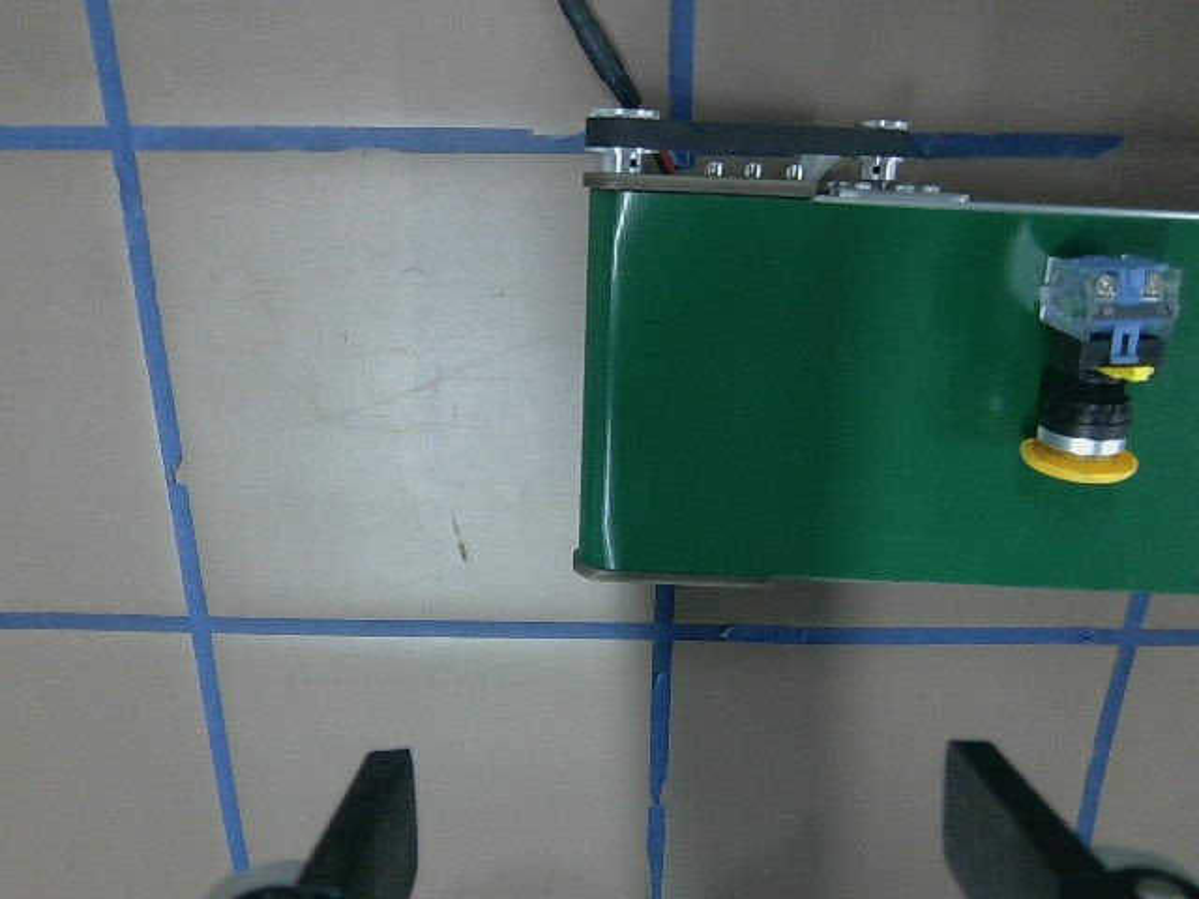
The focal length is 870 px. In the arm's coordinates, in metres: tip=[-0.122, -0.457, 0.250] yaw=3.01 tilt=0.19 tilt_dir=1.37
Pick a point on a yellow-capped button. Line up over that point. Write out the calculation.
Yellow-capped button: pixel (1096, 366)
Spot straight below the gripper: (643, 455)
Error right in the image ≈ 0.158 m
Error up in the image ≈ 0.037 m
Image right, in the arm's axes = (cos(yaw), sin(yaw)) = (cos(3.01), sin(3.01)) = (-0.991, 0.131)
Image up, in the arm's axes = (-sin(yaw), cos(yaw)) = (-0.131, -0.991)
Move = error right * image right + error up * image up = 0.158 * (-0.991, 0.131) + 0.037 * (-0.131, -0.991) = (-0.161, -0.016) m
New position = tip + move = (-0.122, -0.457) + (-0.161, -0.016) = (-0.283, -0.473) m
Distance to move = sqrt((-0.161)^2 + (-0.016)^2) = 0.162 m
Already lined up (within 0.02 m)? 0.162 >= 0.02, so no
